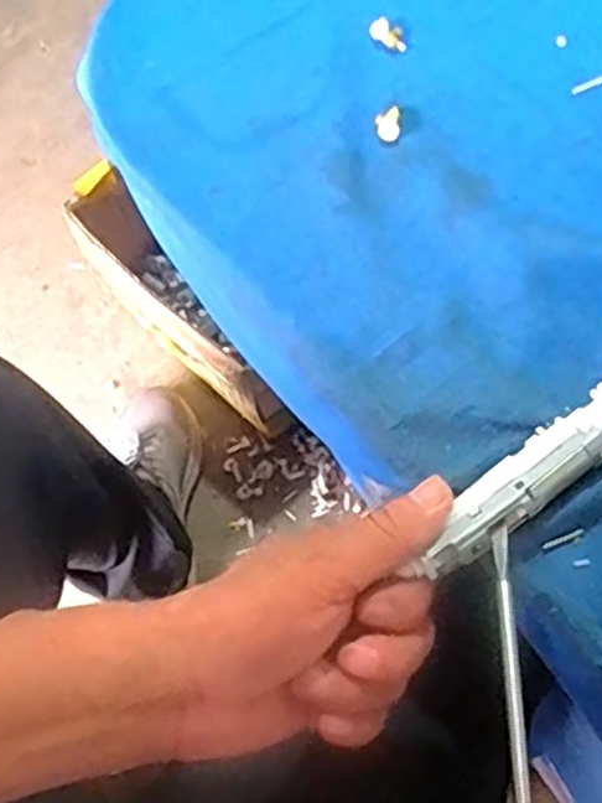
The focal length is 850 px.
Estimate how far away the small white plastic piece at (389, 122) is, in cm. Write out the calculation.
Opposite edges: (391, 106), (391, 143)
True size ≈ 1.8 cm
Apparent size = 143 - 106 = 37 px
Depth = focal length * true size / apparent size = 850 * 1.8 / 37 = 41.4 cm
